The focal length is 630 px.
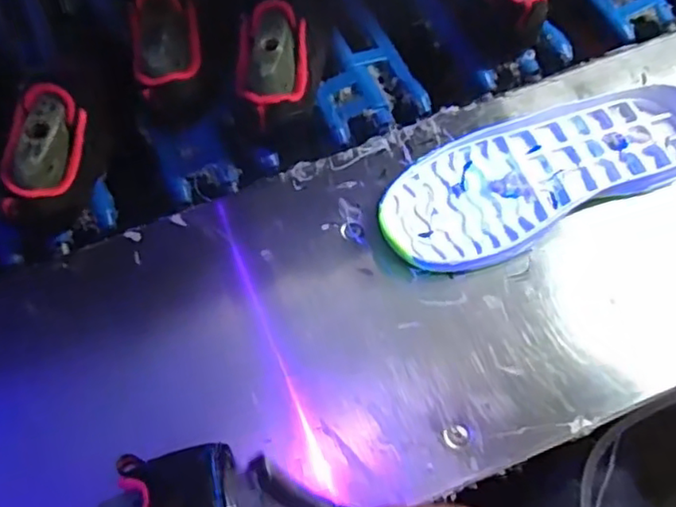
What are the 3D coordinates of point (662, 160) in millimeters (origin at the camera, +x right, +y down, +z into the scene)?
(229, -67, 473)

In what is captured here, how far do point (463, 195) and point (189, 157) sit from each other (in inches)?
8.64

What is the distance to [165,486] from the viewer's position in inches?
12.61

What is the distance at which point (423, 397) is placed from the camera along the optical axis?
40.8 cm

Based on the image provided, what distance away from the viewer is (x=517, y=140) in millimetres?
472

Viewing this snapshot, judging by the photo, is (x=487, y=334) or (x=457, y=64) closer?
(x=487, y=334)

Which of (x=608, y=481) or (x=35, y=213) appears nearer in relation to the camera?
(x=35, y=213)

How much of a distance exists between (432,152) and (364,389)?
0.180 meters

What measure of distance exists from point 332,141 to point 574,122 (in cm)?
18.4

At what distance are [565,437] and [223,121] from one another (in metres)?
0.335

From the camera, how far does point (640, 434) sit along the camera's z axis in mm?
1113

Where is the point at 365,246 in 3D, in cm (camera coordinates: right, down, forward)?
(1.8, -0.5, 44.7)

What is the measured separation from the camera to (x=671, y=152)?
1.557ft

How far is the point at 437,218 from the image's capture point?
44.8cm

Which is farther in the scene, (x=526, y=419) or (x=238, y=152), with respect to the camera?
(x=238, y=152)

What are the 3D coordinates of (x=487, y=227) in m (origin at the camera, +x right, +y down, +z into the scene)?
(0.102, -0.018, 0.448)

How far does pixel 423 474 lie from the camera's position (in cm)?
38.4

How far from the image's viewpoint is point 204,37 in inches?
18.95

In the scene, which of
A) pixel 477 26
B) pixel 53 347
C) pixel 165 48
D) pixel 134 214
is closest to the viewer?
pixel 53 347

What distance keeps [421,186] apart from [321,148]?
111 millimetres

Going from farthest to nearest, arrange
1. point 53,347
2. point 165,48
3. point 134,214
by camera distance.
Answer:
point 134,214 > point 165,48 > point 53,347

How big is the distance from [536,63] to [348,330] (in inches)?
11.87

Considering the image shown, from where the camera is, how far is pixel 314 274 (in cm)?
43.8
